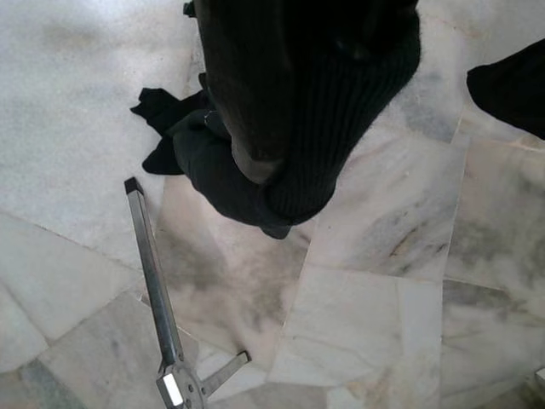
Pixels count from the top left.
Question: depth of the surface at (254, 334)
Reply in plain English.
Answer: Somewhere near 0.704 m.

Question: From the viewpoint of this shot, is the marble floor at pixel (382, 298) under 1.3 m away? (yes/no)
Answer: yes

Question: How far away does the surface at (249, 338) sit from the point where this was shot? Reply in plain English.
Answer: Approximately 0.704 m.

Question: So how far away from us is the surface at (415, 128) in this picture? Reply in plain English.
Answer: The depth is 0.651 m.

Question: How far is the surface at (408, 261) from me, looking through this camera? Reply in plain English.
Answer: I'd estimate 0.729 m.

